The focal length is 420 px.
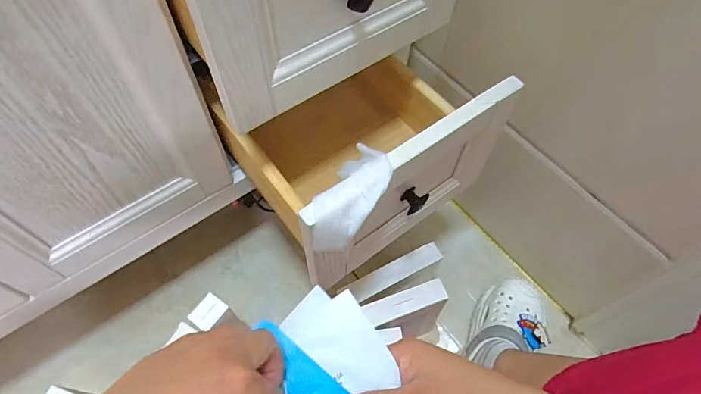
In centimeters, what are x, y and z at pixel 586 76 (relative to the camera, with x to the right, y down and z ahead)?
(28.4, -14.4, 51.0)

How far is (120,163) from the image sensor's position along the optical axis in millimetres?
485

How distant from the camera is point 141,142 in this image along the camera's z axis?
0.483m

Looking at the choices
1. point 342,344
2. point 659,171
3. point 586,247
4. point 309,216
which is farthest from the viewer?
point 586,247

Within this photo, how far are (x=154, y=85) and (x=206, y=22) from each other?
15.8cm

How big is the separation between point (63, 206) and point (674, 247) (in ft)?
2.373

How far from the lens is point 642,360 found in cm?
43.8

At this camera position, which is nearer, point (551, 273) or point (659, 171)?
point (659, 171)

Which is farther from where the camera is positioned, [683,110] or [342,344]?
[683,110]

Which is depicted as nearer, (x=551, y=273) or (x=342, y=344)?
(x=342, y=344)

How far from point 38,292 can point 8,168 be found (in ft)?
0.674

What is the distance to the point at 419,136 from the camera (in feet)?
1.397

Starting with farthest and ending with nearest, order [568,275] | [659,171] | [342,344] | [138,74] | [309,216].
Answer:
1. [568,275]
2. [659,171]
3. [138,74]
4. [309,216]
5. [342,344]

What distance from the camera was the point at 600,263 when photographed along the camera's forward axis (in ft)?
2.126

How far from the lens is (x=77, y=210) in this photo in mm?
495

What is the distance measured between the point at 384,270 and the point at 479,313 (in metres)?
0.202

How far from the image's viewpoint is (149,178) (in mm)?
532

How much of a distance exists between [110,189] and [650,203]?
654mm

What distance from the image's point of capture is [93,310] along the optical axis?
2.400 feet

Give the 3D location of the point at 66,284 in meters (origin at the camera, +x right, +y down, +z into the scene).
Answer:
(-0.370, 0.114, 0.554)

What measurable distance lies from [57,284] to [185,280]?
0.238 m

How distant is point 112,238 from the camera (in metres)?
0.553

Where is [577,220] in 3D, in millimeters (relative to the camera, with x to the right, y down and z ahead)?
(344, 35, 643)
